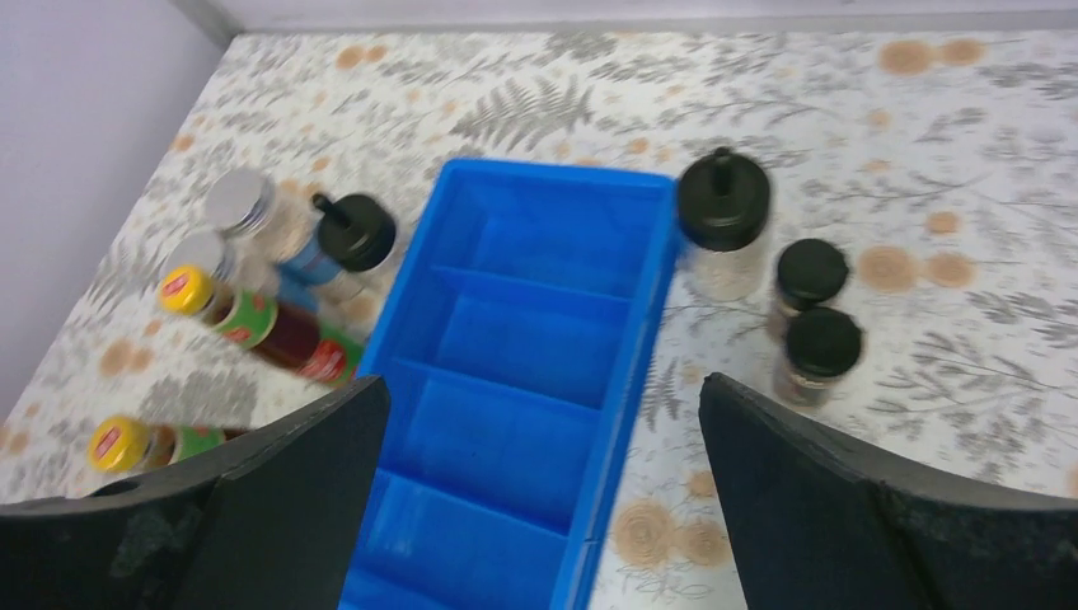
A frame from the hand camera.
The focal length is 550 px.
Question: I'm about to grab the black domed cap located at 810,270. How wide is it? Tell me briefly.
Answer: 40 mm

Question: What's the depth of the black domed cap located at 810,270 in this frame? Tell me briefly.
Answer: Roughly 321 mm from the viewpoint.

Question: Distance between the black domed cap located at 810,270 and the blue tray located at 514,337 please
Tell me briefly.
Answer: ~242 mm

